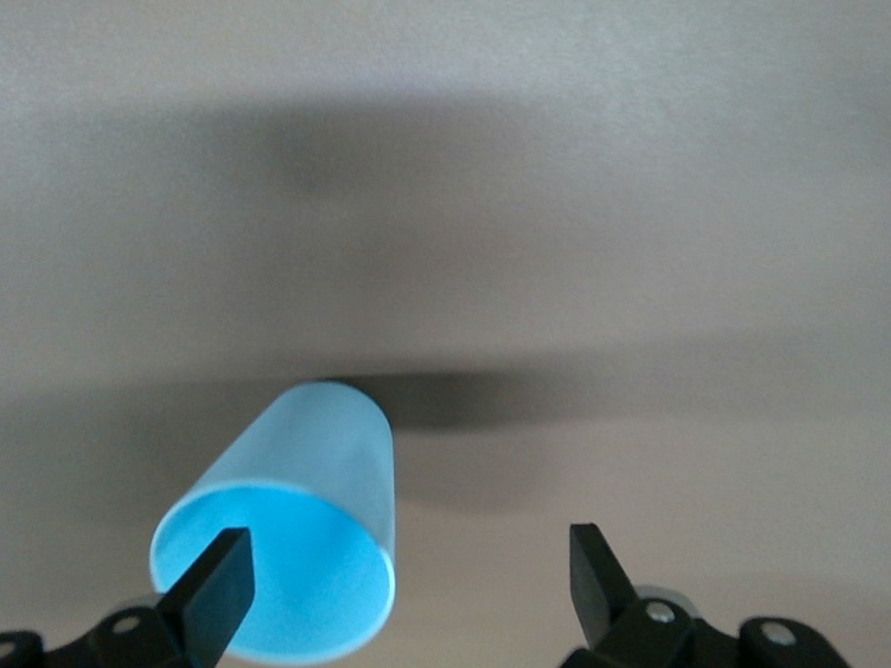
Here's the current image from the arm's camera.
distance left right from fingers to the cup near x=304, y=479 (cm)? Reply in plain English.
The horizontal offset in the image from the tool tip to the cup near x=304, y=479 is 3.2 cm left.

